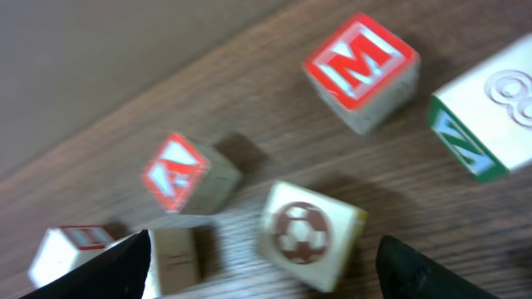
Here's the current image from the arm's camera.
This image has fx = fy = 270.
**Question:** Horizontally, relative to the green-faced cube at (480, 106), is the red-faced cube at (191, 177) left or right in the picture?
**Answer:** left

**Question:** Would the gripper's fingertips be short of the red-faced cube at (191, 177) after a 79 millimeters push forward?
**Answer:** no

**Question:** To get the red-faced cube at (191, 177) to the green-faced cube at (480, 106), which way does it have to go in the frame: down or up?
**Answer:** up

**Question:** To get to the red-faced cube at (191, 177), which way along the depth axis does the green-faced cube at (480, 106) move, closer to the camera or farther from it?
**Answer:** farther

